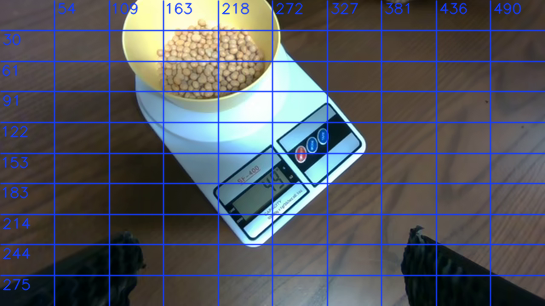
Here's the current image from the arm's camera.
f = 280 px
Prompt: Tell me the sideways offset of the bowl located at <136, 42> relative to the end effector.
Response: left: 10.7cm

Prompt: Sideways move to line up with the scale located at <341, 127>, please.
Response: right: 6.6cm

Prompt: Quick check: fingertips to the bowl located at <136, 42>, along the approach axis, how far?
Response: around 15.8cm

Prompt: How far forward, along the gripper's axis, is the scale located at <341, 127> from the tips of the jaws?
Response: around 18.4cm

